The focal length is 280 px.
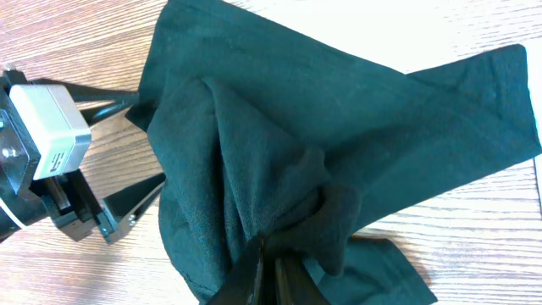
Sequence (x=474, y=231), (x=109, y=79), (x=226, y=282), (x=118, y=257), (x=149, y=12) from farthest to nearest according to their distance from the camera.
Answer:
(x=118, y=257), (x=109, y=79), (x=149, y=12), (x=474, y=231), (x=226, y=282)

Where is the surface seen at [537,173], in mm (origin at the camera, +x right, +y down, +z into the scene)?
(226, 18, 229)

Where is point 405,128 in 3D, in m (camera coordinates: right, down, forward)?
(0.127, -0.021, 0.253)

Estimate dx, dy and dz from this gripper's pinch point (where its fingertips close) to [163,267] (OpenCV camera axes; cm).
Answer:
(-13.5, 11.4, 25.7)

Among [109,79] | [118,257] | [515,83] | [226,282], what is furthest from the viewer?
[118,257]

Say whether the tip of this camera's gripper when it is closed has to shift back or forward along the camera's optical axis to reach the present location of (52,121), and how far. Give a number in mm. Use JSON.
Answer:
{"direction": "forward", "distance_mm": 59}

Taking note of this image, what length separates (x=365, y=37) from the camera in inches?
10.10

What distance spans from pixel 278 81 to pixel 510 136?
8.30 inches

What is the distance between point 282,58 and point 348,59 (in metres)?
0.065

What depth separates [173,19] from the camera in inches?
12.11

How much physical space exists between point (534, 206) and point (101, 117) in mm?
399

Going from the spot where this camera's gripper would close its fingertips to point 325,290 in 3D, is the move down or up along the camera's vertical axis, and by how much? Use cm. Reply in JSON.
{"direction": "down", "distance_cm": 10.8}

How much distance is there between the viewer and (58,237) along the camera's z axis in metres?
0.399

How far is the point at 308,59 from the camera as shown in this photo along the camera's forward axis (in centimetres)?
27.2

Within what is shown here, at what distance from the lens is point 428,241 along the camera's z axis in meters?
0.260

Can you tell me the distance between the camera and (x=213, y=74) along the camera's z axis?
302 mm

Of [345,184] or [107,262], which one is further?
[107,262]

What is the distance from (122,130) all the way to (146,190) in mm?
159

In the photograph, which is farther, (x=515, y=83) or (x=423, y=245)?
(x=423, y=245)

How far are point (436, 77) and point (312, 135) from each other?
122 mm

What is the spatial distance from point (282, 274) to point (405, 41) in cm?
25.4

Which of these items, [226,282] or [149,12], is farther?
[149,12]

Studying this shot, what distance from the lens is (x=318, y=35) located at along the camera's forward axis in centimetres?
26.8

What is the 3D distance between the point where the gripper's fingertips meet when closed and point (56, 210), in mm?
178

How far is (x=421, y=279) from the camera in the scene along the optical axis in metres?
0.260

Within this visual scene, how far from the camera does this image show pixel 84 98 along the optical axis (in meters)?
0.227

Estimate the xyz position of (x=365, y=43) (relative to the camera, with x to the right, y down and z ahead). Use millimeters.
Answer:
(91, -101, 257)
